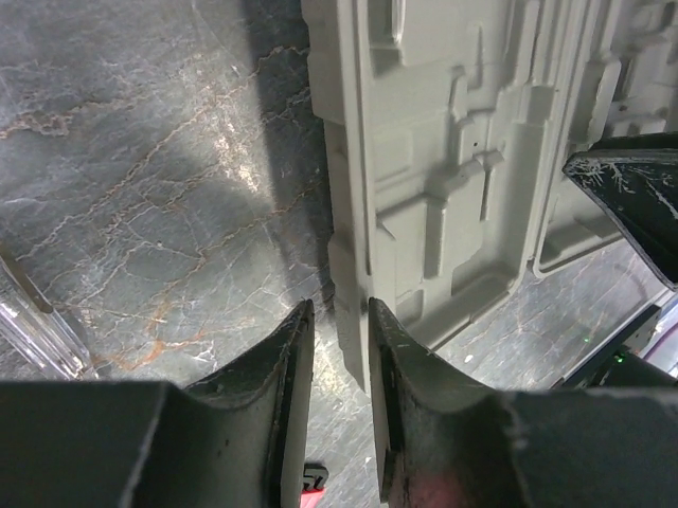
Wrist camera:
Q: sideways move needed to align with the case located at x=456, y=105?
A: Right 4.6 centimetres
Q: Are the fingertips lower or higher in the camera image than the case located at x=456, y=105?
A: Lower
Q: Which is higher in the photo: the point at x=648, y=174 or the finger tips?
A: The point at x=648, y=174
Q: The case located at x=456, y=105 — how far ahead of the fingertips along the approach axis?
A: About 7.0 centimetres
